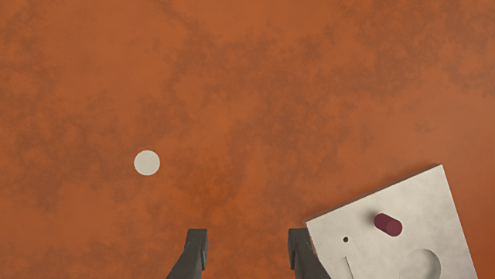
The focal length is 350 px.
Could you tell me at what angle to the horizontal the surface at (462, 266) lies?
0°
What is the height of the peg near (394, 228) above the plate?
0.02 m
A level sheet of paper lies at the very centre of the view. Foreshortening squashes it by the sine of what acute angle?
81°
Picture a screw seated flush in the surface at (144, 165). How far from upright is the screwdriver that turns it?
0°
